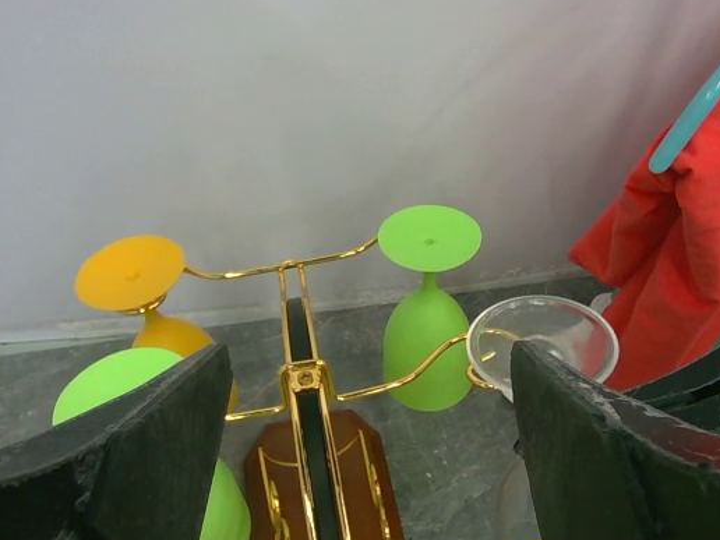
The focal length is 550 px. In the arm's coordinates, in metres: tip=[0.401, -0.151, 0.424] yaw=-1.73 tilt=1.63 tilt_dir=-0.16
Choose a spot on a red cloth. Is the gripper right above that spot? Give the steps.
Red cloth: pixel (692, 237)
Spot straight below the gripper: below the image
Error right in the image: about 0.207 m
Error up in the image: about 0.166 m
Image right, in the arm's axes = (cos(yaw), sin(yaw)) = (cos(-1.73), sin(-1.73)) = (-0.159, -0.987)
Image up, in the arm's axes = (-sin(yaw), cos(yaw)) = (0.987, -0.159)
Move = error right * image right + error up * image up = 0.207 * (-0.159, -0.987) + 0.166 * (0.987, -0.159) = (0.131, -0.231) m
Goal = tip + move = (0.401, -0.151) + (0.131, -0.231) = (0.532, -0.382) m
Distance to move = sqrt(0.131^2 + (-0.231)^2) = 0.266 m
Lined up (within 0.02 m)? 0.266 >= 0.02, so no
